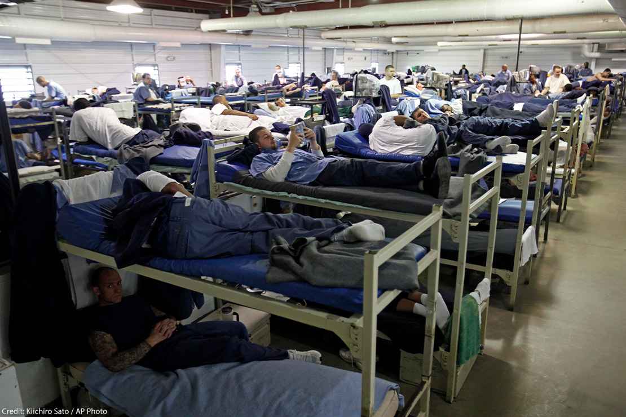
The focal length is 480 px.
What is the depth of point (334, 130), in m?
6.285
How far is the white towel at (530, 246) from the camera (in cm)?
435.9
